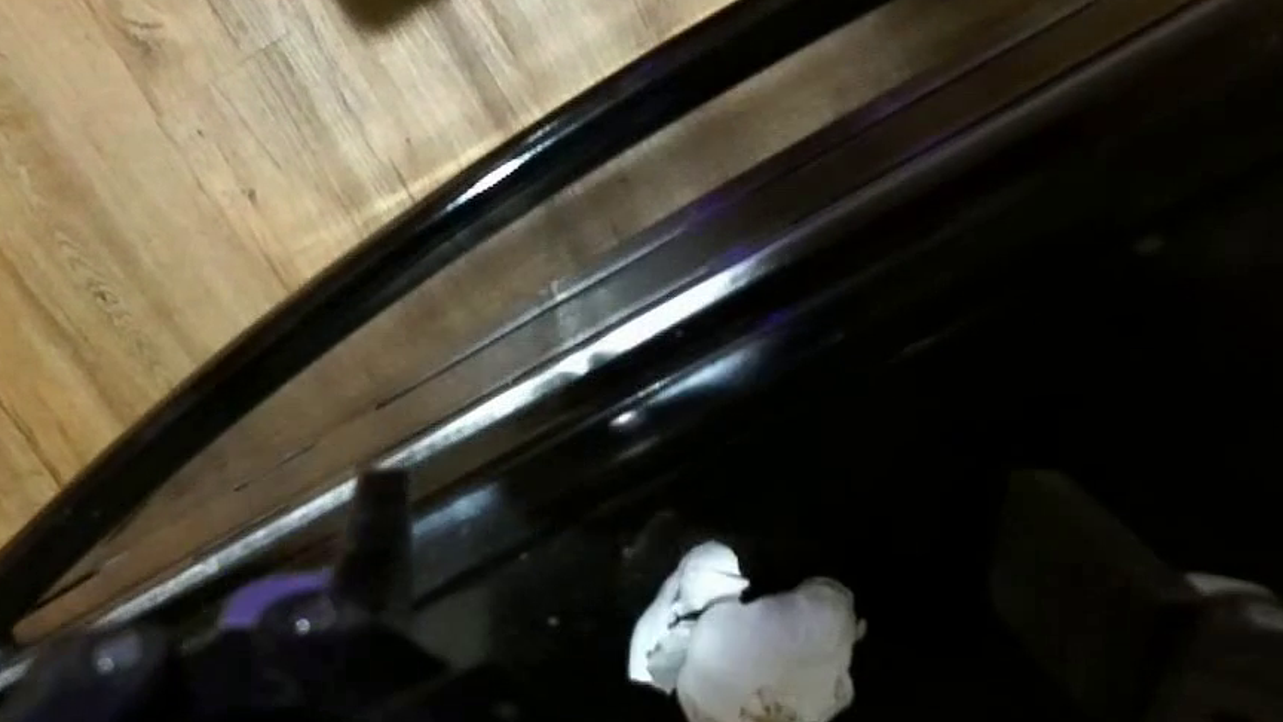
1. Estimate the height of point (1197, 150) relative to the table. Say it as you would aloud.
Zero centimetres.
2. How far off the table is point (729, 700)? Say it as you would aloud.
Four centimetres.
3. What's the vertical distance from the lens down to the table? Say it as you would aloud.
Twenty-six centimetres.
